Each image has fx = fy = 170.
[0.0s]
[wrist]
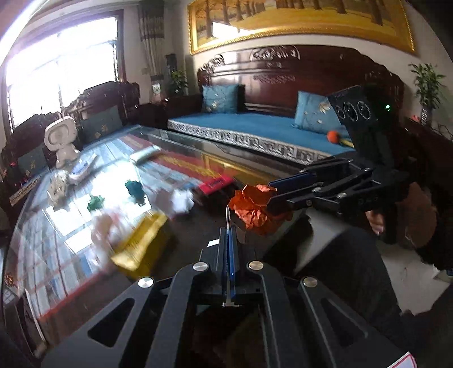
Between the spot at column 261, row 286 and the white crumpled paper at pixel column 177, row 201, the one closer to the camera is the spot at column 261, row 286.
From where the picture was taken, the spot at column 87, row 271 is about 8.5 inches away.
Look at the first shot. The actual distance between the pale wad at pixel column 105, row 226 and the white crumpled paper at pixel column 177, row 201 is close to 6.4 inches.
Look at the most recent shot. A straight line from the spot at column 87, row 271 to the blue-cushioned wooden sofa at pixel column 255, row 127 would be 46.4 inches long.
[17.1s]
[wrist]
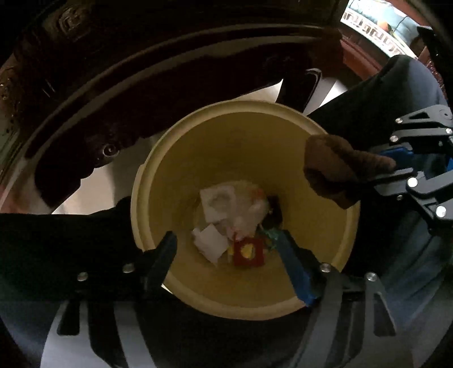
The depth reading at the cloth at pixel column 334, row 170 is 3.9 inches.
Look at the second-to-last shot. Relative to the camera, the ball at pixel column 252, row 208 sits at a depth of 6.9 inches.
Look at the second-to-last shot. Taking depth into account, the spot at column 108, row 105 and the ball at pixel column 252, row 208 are 93.4 inches apart.
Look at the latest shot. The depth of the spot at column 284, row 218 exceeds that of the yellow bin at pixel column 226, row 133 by 5.3 inches.
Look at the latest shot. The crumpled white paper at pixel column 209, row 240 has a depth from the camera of 15.3 inches.
